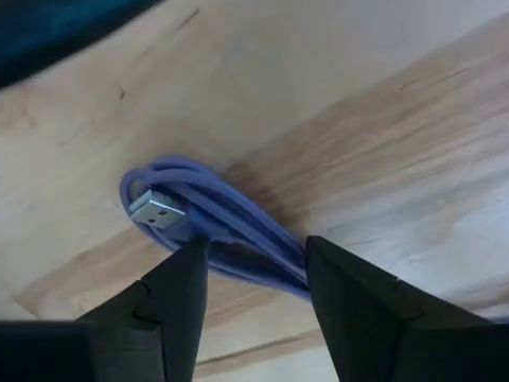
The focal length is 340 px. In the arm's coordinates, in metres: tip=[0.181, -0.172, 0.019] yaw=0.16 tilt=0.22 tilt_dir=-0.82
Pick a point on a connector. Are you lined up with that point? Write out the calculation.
Connector: pixel (157, 210)
Spot straight below the gripper: (257, 249)
Offset right in the image ≈ -0.031 m
Offset up in the image ≈ 0.015 m
Image right, in the arm's axes = (cos(yaw), sin(yaw)) = (cos(0.16), sin(0.16)) = (0.987, 0.159)
Image up, in the arm's axes = (-sin(yaw), cos(yaw)) = (-0.159, 0.987)
Move = offset right × image right + offset up × image up = -0.031 × (0.987, 0.159) + 0.015 × (-0.159, 0.987) = (-0.033, 0.010) m
New position = tip + move = (0.181, -0.172) + (-0.033, 0.010) = (0.148, -0.162) m
Distance to move = √((-0.033)² + 0.010²) = 0.034 m
Lined up (within 0.02 m)? 0.034 ≥ 0.02, so no
